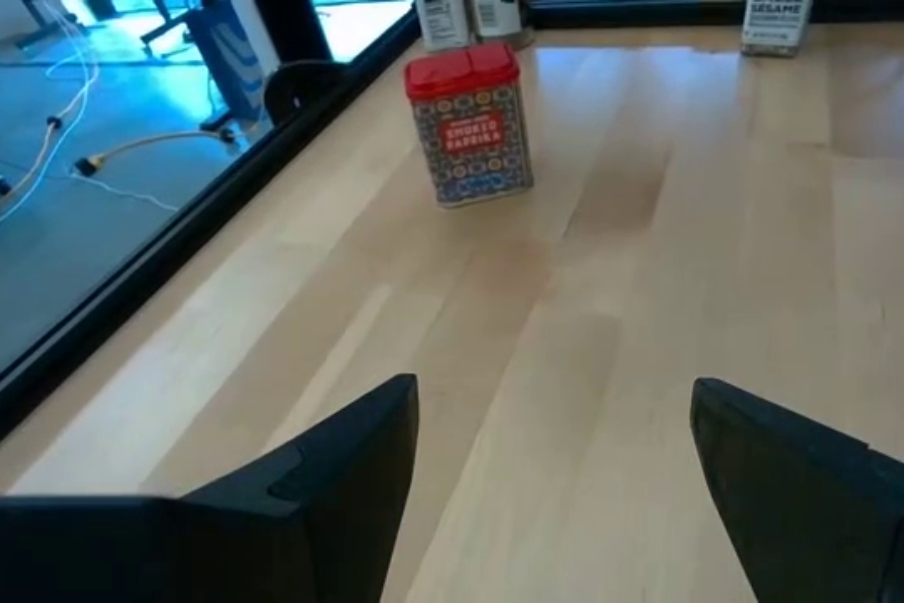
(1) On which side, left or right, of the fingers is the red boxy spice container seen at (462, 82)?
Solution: Left!
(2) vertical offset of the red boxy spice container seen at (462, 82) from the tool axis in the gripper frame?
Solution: It's 2.8 inches up in the gripper's frame.
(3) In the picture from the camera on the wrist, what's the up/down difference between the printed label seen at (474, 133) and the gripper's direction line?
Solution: 1.7 inches up in the tool frame.
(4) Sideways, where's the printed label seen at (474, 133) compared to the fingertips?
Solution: Maybe 0.8 inches left.
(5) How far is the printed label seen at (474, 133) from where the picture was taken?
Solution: Maybe 12.6 inches.
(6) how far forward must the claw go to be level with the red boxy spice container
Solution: I'd say 9.0 inches.
